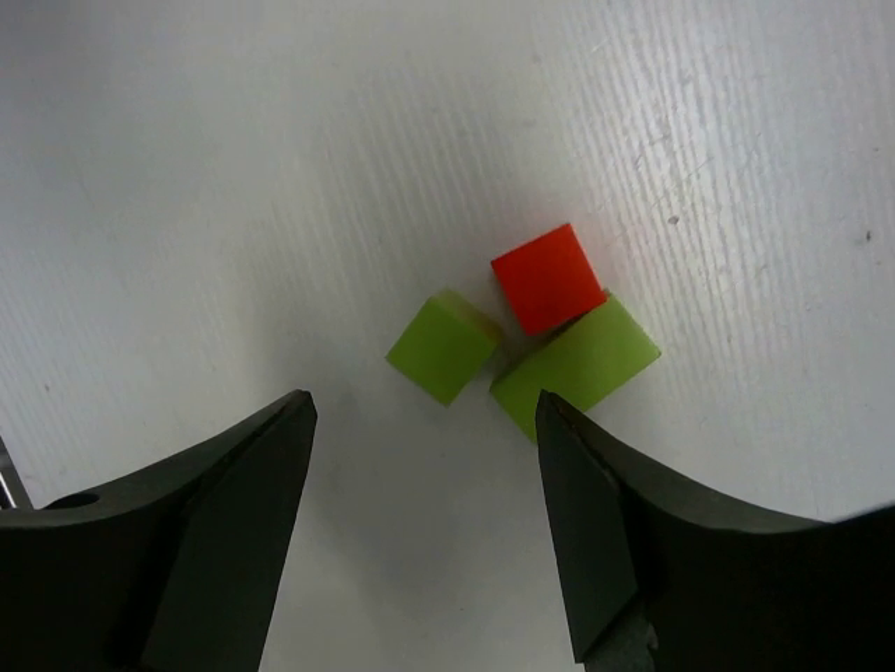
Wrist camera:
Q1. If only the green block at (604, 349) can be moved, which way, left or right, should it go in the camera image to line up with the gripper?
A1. left

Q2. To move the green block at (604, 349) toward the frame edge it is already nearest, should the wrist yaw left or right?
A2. left

